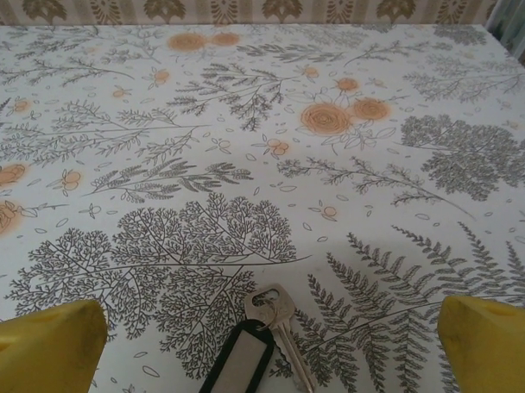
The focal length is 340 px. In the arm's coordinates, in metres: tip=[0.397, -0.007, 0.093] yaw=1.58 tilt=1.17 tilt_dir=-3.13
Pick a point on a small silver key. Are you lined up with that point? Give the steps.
Small silver key: pixel (279, 310)
Where the gripper would land if lowered vertically: (270, 381)
Offset right in the image ≈ 0.004 m
Offset up in the image ≈ 0.032 m
Image right, in the arm's axes = (cos(yaw), sin(yaw)) = (cos(1.58), sin(1.58)) = (-0.009, 1.000)
Image up, in the arm's axes = (-sin(yaw), cos(yaw)) = (-1.000, -0.009)
Move = offset right · image right + offset up · image up = 0.004 · (-0.009, 1.000) + 0.032 · (-1.000, -0.009) = (-0.032, 0.004) m
New position = tip + move = (0.397, -0.007) + (-0.032, 0.004) = (0.365, -0.003) m
Distance to move = √((-0.032)² + 0.004²) = 0.032 m
Lined up (within 0.02 m)? 0.032 ≥ 0.02, so no
